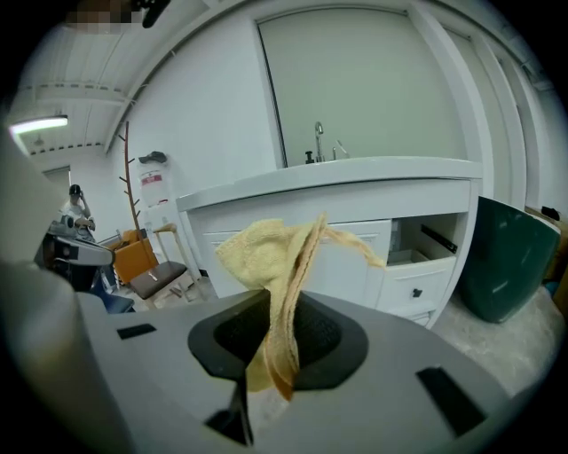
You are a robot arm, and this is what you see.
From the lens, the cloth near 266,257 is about 9.7 centimeters away.
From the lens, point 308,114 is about 76.5 centimeters away.
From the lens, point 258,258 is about 9.7 centimeters away.
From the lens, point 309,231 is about 9.9 centimeters away.
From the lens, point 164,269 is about 69.9 centimeters away.
